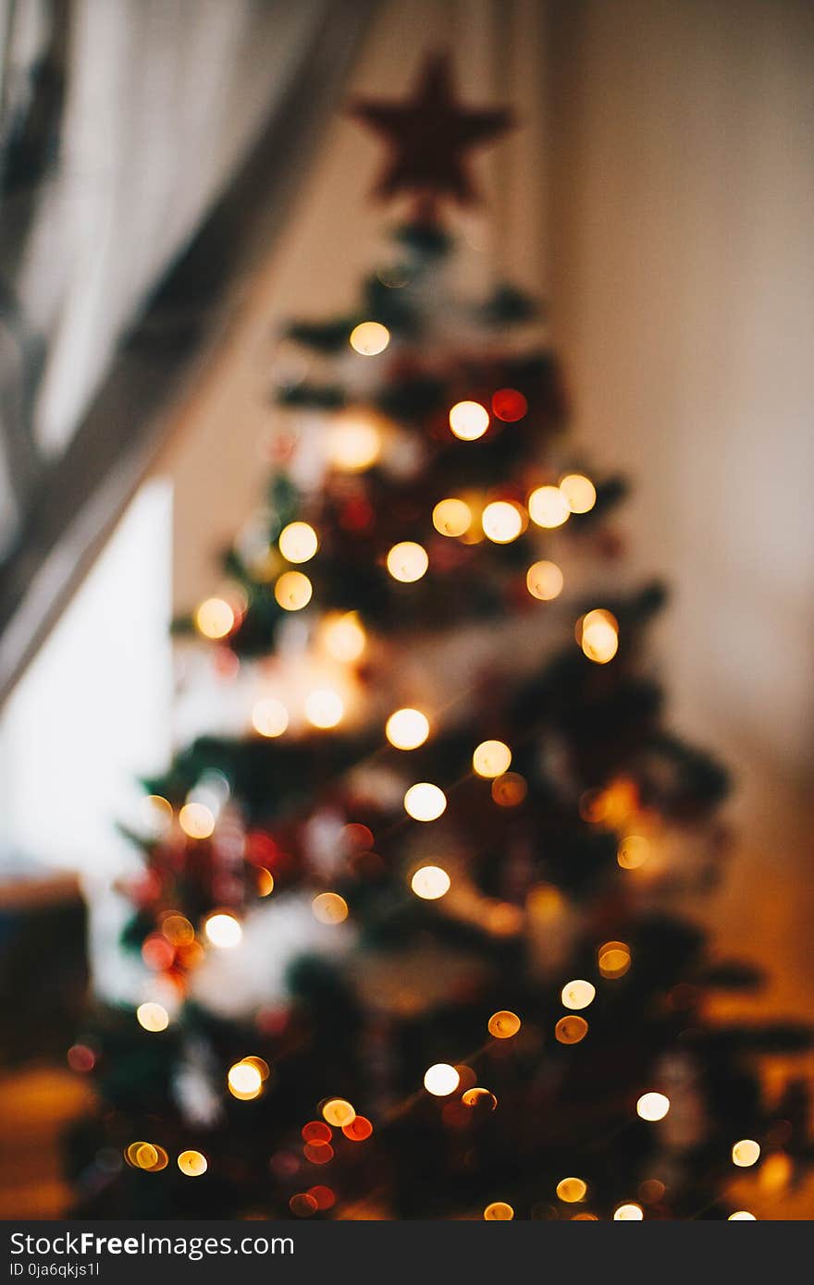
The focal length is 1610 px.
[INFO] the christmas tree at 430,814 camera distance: 186.9 cm
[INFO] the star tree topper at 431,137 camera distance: 200.2 cm
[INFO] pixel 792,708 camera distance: 233.6 cm
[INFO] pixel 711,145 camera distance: 242.1 cm
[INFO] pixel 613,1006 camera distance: 194.0 cm
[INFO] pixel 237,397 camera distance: 258.6 cm
